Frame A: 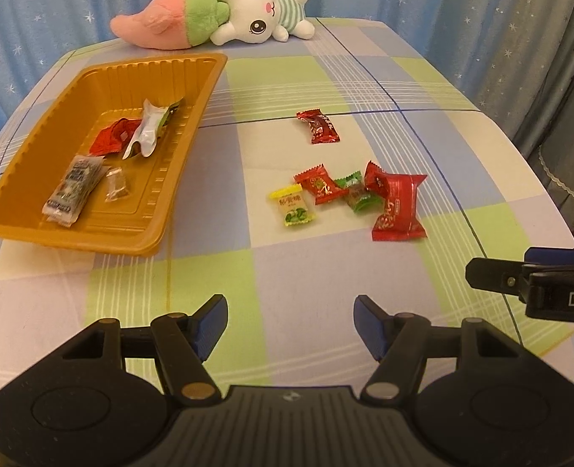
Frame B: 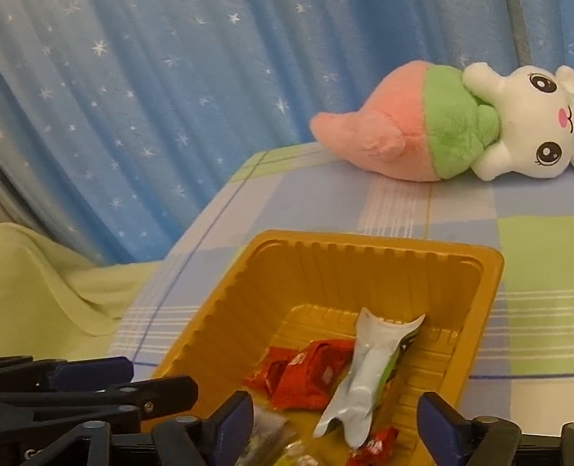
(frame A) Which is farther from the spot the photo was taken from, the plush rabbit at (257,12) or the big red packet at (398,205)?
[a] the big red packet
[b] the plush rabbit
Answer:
b
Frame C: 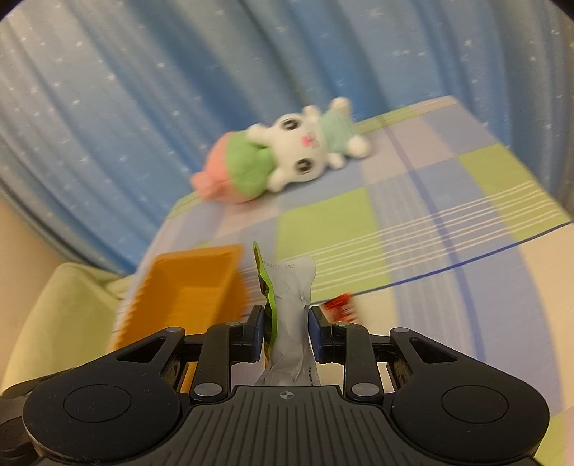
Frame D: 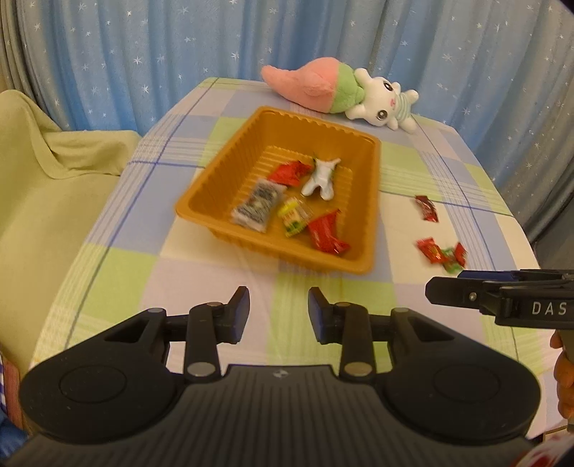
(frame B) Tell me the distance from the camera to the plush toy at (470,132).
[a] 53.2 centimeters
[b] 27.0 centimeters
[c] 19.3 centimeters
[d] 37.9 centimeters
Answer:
d
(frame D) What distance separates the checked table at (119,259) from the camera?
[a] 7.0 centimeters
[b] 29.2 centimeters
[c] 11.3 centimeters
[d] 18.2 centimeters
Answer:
b
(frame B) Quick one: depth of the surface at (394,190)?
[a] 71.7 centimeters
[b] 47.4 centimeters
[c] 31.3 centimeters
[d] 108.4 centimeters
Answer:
b
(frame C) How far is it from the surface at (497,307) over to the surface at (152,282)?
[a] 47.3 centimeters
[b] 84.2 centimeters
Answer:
a
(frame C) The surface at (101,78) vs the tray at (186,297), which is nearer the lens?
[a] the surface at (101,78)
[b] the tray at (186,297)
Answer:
b
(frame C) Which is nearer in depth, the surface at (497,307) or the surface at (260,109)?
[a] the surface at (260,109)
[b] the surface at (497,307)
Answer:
b
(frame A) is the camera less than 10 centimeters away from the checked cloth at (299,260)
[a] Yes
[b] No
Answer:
b
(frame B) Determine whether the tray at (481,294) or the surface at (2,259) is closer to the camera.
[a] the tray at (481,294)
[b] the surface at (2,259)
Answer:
a
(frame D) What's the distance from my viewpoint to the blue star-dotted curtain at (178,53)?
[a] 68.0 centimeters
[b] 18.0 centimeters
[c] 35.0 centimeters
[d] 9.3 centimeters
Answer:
a
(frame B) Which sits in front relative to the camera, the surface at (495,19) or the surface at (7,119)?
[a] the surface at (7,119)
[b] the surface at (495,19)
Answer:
b
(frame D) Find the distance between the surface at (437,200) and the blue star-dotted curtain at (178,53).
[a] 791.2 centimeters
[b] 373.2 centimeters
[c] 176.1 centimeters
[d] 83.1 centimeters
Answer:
d
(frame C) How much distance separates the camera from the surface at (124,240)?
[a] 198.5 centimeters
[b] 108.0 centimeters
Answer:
b
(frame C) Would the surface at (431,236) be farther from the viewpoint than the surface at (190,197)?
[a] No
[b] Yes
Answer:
a
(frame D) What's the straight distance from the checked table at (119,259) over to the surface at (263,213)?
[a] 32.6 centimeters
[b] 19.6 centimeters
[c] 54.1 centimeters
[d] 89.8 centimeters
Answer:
b
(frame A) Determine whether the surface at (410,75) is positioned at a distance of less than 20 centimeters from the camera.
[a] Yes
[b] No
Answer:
b
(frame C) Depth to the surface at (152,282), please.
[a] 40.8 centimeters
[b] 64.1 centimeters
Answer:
a
